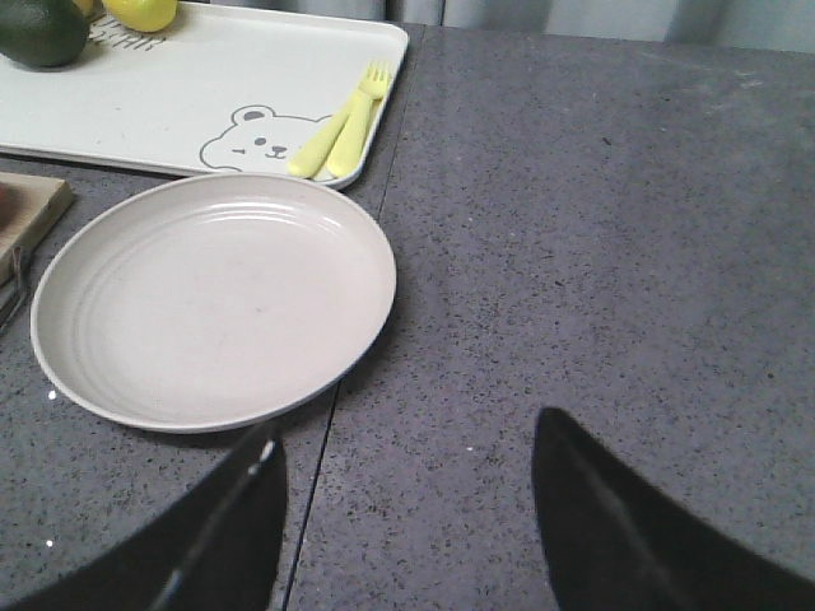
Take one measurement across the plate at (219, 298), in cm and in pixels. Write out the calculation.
Real span ≈ 19.4 cm
Edges: (39, 360), (388, 244)
Span in the image = √((388 - 39)² + (360 - 244)²) = 368 px
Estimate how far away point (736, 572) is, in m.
0.07
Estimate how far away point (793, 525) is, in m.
0.28
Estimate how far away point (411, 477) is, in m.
0.30
